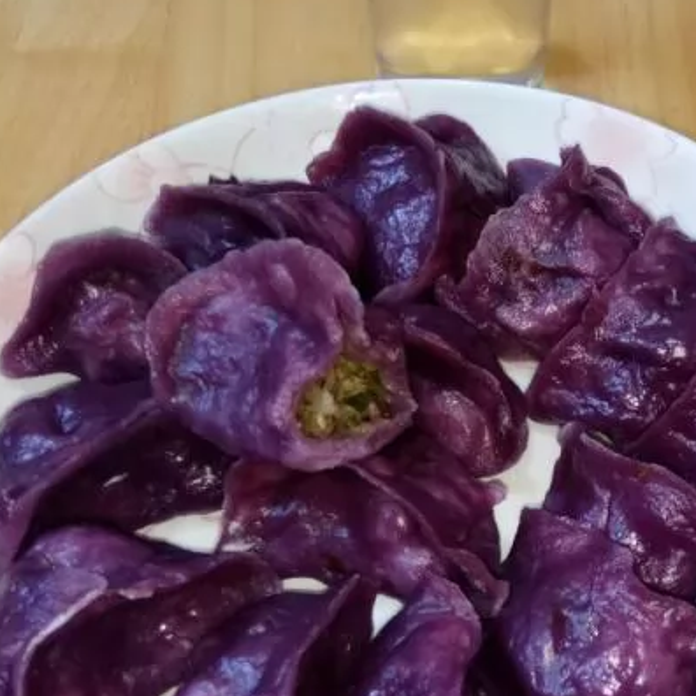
Prompt: Measure the width of the dumpling with green filling at x=280, y=359 from the image.
a: 5 cm
b: 11 cm
Response: a: 5 cm

Prompt: Please tell me the depth of the dumpling with green filling at x=280, y=359 as seen from the camera.
a: 80 cm
b: 41 cm
c: 157 cm
Response: b: 41 cm

